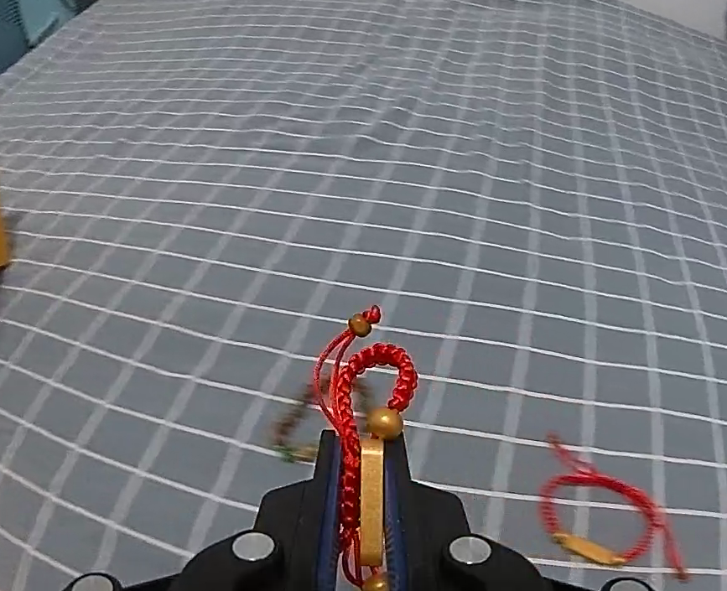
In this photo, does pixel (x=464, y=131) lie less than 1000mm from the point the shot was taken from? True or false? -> True
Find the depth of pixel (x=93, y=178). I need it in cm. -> 51.7
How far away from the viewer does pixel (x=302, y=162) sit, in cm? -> 52.1
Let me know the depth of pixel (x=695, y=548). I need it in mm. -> 225
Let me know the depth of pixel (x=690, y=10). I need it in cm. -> 77.4
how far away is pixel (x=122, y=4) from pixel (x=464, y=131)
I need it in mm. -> 890
